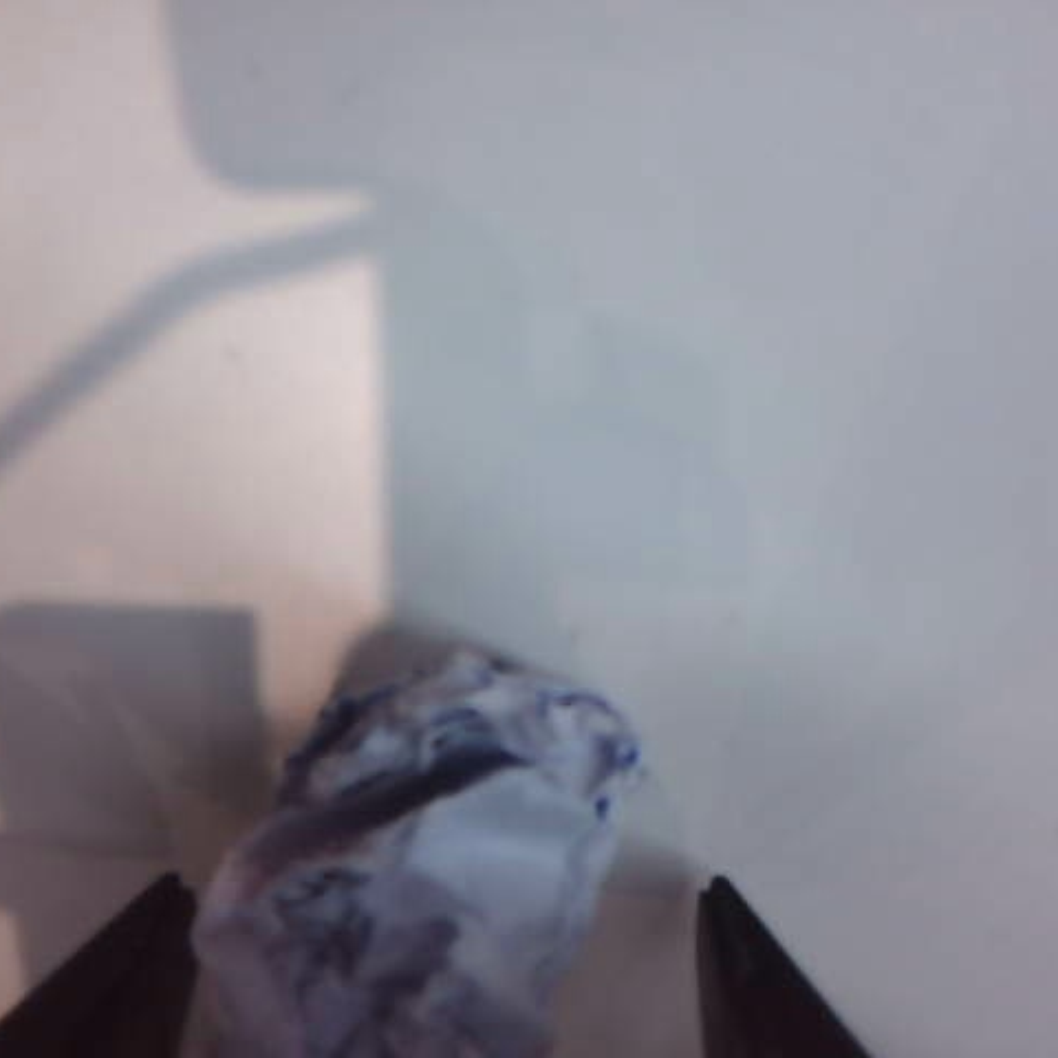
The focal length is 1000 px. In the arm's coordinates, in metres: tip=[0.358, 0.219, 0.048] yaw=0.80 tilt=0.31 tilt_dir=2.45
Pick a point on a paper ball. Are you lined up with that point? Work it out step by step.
Paper ball: pixel (426, 862)
Spot straight below the gripper: (454, 915)
Offset right in the picture: about -0.001 m
Offset up in the picture: about 0.011 m
Picture right, in the arm's axes = (cos(yaw), sin(yaw)) = (cos(0.80), sin(0.80)) = (0.697, 0.717)
Picture up, in the arm's axes = (-sin(yaw), cos(yaw)) = (-0.717, 0.697)
Move = offset right * picture right + offset up * picture up = -0.001 * (0.697, 0.717) + 0.011 * (-0.717, 0.697) = (-0.009, 0.007) m
Target = tip + move = (0.358, 0.219) + (-0.009, 0.007) = (0.349, 0.226) m
Distance to move = sqrt((-0.009)^2 + 0.007^2) = 0.011 m
Lined up (within 0.02 m)? 0.011 < 0.02, so yes
